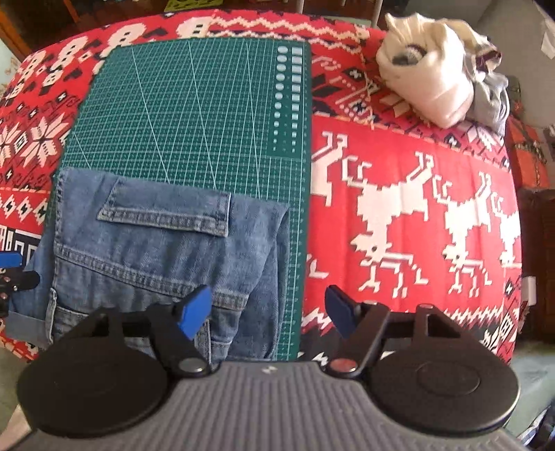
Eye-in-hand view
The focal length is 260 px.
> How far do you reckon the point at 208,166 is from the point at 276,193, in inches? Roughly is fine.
3 inches
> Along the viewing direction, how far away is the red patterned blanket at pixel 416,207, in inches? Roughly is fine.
10 inches
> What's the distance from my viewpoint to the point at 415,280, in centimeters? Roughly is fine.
23 centimeters
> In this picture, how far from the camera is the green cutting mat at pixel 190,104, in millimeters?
257 millimeters
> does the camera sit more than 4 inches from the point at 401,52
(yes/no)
yes
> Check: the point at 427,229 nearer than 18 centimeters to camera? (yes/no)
no
